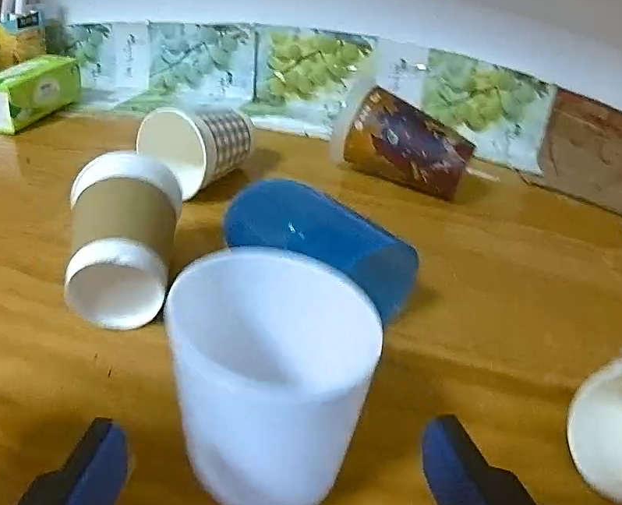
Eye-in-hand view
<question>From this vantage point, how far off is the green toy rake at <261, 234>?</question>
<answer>There isn't a green toy rake in this view.</answer>
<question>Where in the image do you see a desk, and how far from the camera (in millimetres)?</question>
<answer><478, 382>, 243 mm</answer>
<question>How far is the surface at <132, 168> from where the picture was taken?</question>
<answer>Approximately 261 mm.</answer>
